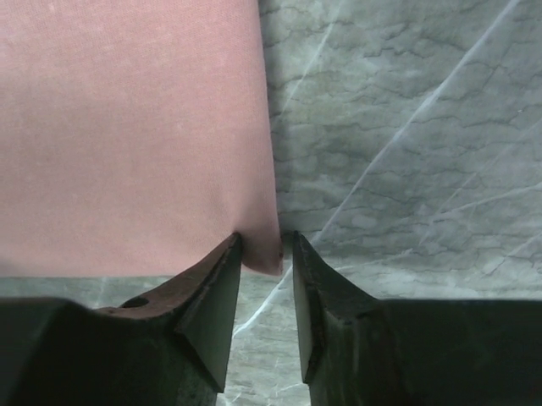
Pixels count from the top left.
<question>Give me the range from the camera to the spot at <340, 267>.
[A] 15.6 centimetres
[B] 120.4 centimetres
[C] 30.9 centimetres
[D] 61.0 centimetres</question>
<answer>A</answer>
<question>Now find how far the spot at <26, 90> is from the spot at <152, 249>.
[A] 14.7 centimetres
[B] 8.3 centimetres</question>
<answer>B</answer>
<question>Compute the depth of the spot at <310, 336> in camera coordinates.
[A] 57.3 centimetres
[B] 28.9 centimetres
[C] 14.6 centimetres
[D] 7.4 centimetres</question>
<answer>D</answer>
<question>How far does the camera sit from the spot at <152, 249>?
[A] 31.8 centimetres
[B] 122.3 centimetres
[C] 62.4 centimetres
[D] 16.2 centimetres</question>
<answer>D</answer>
